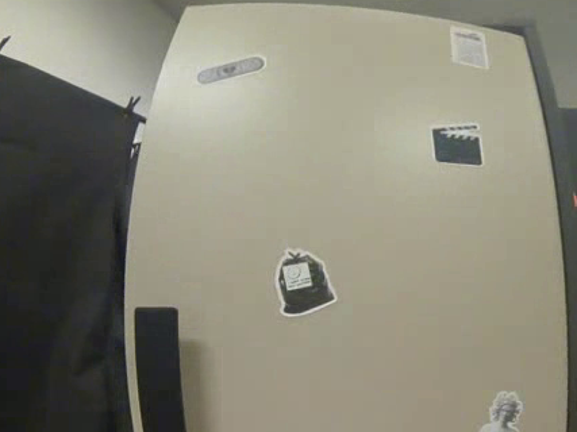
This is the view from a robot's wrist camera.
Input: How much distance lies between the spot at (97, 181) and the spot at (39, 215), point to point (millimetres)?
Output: 253 millimeters
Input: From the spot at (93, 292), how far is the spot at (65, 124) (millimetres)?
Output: 584 millimeters
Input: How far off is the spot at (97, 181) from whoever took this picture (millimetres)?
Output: 1277 millimeters
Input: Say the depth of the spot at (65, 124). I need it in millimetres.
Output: 1214 millimeters
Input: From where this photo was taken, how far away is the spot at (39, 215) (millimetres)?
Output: 1063 millimeters
